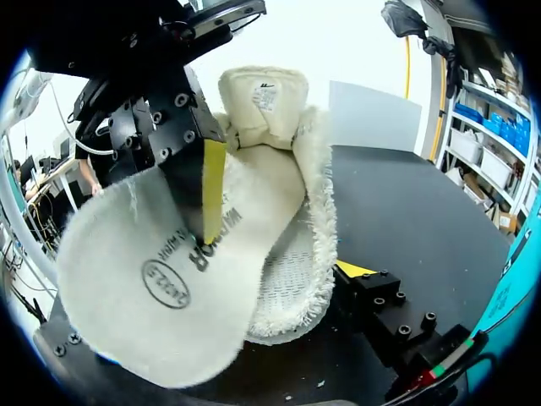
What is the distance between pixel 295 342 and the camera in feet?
0.257

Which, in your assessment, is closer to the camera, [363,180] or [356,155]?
[363,180]

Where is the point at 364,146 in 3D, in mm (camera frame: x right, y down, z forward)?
(218, -127, 364)

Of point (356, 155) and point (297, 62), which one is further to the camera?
point (297, 62)

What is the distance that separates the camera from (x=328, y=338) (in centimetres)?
7.8

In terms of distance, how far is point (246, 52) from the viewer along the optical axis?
1.065 meters

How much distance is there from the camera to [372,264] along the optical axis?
120 mm

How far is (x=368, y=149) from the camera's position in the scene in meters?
0.350

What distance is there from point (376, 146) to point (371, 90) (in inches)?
5.38

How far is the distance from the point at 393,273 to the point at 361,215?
0.244 feet

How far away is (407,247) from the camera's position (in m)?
0.128

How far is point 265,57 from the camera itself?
111.1cm

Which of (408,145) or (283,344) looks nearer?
(283,344)

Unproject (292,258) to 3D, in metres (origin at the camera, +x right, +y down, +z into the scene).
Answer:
(0.015, 0.039, 0.117)

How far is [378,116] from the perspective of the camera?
12.50 inches

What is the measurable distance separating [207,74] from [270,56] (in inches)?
21.35

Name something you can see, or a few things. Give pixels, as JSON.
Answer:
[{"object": "oval insole", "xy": [161, 278]}]

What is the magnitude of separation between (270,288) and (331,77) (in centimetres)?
167.3
